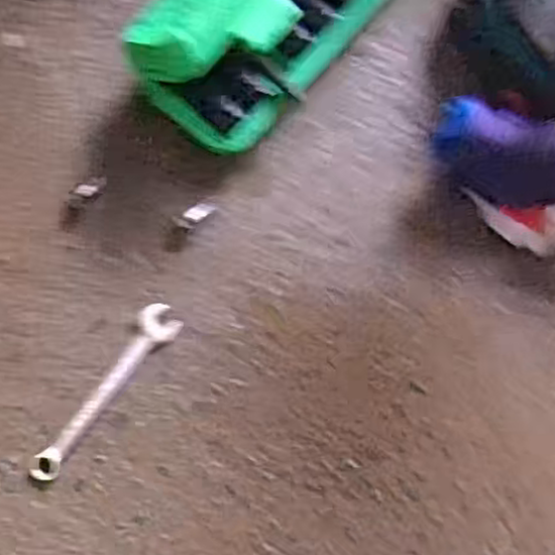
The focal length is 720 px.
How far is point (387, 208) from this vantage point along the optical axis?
535 mm

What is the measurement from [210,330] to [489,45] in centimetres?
26.5

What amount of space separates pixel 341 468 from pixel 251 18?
29.8 cm

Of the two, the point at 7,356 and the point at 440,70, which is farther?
the point at 440,70

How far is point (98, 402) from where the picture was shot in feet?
1.61

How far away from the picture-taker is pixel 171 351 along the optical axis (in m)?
0.51

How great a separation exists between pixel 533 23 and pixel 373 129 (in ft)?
0.37

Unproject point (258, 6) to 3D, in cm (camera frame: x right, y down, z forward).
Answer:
(-1.4, -16.0, 43.8)

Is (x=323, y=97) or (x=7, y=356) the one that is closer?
(x=7, y=356)

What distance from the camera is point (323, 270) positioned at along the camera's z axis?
525mm

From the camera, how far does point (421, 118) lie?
54.7cm

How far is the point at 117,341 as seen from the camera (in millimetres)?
502

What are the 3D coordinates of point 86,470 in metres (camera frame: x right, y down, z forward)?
(-0.135, 0.136, 0.486)

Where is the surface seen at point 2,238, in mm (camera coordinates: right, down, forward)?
(-204, -29, 508)

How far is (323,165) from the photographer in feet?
1.77

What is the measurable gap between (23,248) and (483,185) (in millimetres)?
324

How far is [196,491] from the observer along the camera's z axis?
495 millimetres

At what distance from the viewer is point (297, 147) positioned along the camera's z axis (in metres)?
0.54

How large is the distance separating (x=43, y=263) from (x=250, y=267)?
0.495 feet

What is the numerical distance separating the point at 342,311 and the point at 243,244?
0.274 feet
